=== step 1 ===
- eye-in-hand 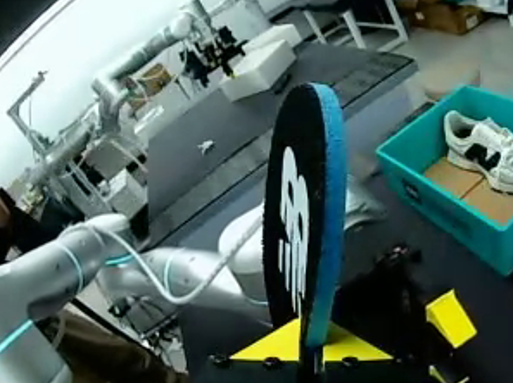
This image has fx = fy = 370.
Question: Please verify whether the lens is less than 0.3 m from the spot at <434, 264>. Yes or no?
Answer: No

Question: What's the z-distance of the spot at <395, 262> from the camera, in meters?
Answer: About 0.288 m

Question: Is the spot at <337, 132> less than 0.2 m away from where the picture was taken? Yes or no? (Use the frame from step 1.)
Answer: Yes

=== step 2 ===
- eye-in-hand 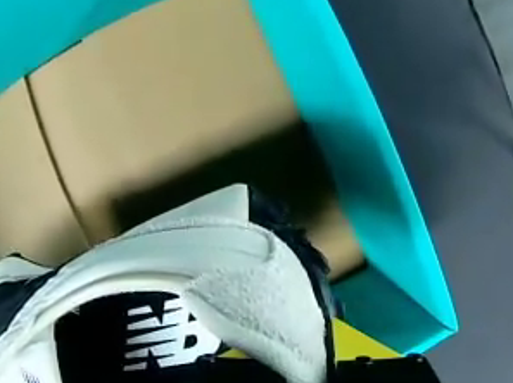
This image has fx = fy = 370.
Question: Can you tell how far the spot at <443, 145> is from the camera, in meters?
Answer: About 0.301 m

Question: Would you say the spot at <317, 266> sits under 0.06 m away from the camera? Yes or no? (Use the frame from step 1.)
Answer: No

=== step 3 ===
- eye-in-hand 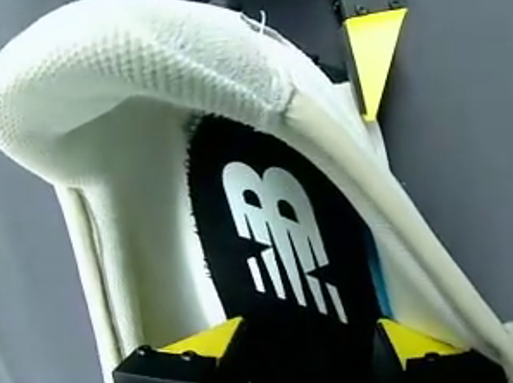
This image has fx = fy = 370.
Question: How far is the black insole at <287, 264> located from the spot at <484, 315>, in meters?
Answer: About 0.063 m

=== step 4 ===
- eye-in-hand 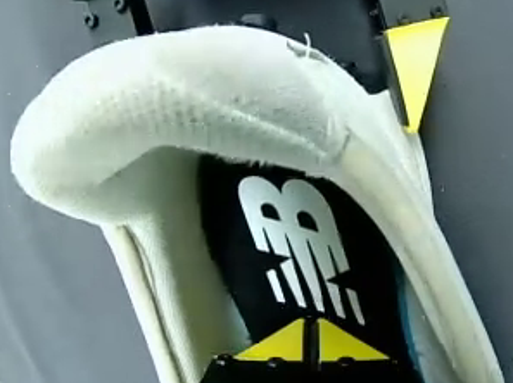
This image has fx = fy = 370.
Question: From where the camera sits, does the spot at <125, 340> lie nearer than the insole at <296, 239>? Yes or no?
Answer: No

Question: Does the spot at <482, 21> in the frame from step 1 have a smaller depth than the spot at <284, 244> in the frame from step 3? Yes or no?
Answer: No

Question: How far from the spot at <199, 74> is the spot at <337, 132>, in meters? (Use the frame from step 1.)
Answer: About 3.543 m

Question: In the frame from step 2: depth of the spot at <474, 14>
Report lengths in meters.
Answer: About 0.289 m

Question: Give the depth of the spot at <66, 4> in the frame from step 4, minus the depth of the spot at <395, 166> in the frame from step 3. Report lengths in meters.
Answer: 0.054 m

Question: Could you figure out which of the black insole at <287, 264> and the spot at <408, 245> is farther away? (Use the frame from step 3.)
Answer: The black insole at <287, 264>

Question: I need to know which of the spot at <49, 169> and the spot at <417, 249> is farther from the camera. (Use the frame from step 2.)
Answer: The spot at <49, 169>

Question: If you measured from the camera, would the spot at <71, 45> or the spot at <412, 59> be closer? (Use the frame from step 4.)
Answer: The spot at <412, 59>

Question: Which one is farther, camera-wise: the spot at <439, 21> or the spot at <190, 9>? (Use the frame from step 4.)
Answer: The spot at <190, 9>

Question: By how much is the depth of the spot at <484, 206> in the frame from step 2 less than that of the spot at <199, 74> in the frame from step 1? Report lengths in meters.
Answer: 3.094 m

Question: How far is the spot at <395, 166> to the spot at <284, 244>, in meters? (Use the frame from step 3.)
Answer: About 0.057 m

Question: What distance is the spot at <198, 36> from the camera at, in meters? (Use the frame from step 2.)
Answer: About 0.276 m

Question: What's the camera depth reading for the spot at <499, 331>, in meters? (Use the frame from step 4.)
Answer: About 0.127 m

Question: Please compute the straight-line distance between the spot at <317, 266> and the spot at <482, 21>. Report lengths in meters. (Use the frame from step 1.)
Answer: About 3.930 m

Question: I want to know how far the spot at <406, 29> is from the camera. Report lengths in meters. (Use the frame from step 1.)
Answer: About 3.537 m

